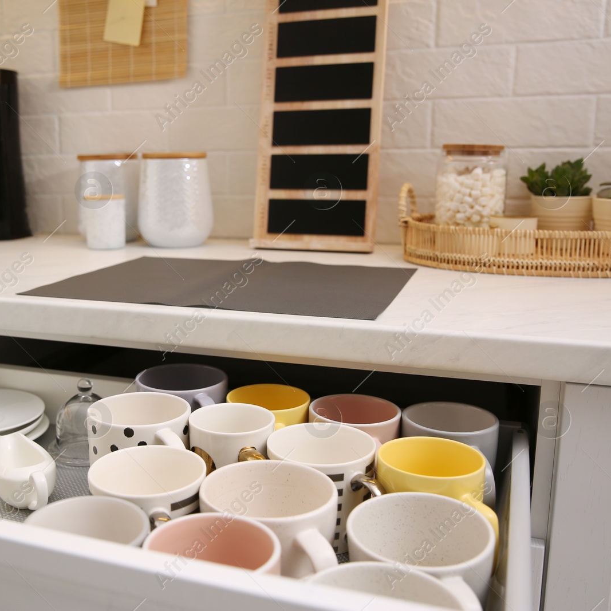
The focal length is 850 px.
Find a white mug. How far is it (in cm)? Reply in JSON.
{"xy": [281, 508], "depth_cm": 64.2}
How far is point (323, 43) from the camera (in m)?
1.14
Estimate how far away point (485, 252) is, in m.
0.97
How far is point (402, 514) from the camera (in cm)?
60.2
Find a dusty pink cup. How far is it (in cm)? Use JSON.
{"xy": [219, 541], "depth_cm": 58.8}
